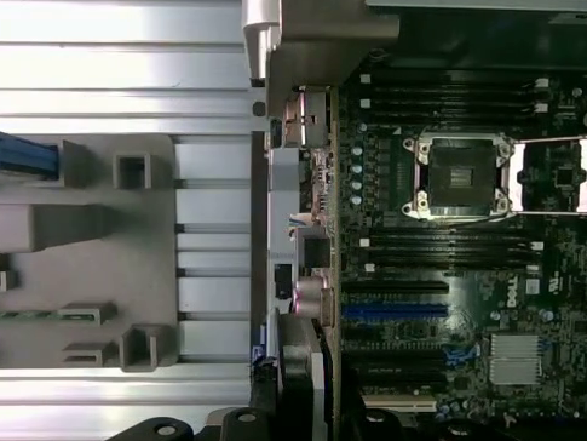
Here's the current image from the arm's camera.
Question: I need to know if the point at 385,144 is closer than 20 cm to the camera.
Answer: No

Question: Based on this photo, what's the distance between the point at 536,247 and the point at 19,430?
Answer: 49.3 cm

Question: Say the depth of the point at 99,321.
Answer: 39.7 cm

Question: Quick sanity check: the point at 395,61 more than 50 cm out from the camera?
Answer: No

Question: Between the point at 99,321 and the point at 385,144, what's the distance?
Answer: 28.5 cm

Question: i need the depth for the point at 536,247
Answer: 40.3 cm

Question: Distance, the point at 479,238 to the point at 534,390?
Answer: 14.8 cm

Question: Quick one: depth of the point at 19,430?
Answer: 42.9 cm

